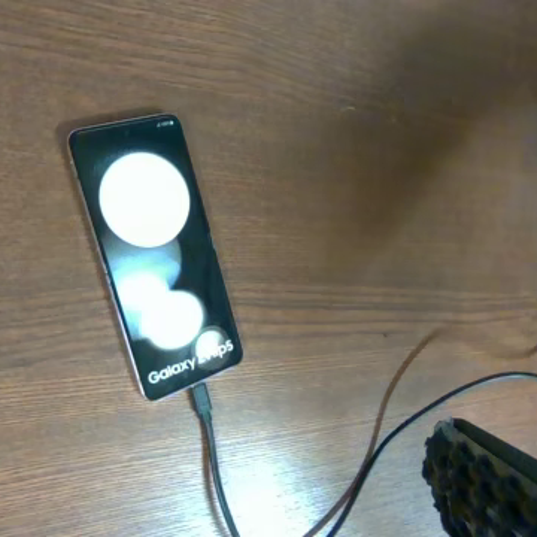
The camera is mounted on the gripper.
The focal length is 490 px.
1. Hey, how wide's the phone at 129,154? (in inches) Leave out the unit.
2.7
